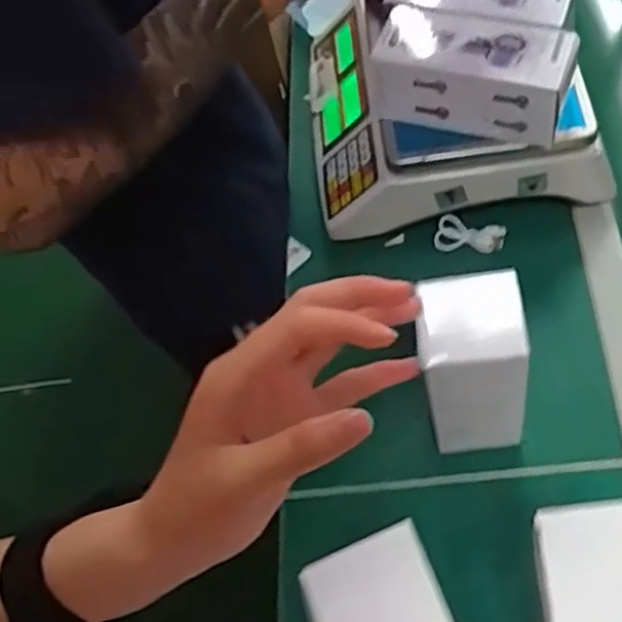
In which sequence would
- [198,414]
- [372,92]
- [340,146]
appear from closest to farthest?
[198,414]
[372,92]
[340,146]

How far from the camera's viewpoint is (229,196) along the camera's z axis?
0.68 meters

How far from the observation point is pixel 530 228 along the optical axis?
0.73 metres

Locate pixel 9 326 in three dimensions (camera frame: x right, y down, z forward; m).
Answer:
(-0.677, 0.040, 1.830)

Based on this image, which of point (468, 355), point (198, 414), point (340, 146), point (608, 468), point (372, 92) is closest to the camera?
point (198, 414)

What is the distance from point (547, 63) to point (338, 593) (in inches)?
17.18

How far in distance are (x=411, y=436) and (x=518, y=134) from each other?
28.2cm

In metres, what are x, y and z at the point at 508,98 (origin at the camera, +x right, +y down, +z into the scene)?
(0.164, -0.176, 0.583)

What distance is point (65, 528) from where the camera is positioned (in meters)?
0.34

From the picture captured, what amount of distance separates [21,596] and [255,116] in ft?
1.32

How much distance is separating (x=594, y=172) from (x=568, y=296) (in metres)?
0.12

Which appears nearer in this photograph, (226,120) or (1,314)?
(226,120)

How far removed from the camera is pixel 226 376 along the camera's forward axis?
282 millimetres

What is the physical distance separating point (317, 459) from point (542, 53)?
451mm

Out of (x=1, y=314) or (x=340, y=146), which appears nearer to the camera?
(x=340, y=146)

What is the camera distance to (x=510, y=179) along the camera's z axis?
662 mm

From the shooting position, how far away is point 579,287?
67.2 cm

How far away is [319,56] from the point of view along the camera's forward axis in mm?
840

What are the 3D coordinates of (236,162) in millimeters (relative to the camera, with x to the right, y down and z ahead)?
(-59, -127, 649)

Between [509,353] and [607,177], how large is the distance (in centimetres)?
29.4

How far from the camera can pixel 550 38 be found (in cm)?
58.3

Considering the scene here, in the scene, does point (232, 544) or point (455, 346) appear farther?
point (455, 346)

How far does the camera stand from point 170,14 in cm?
46.4
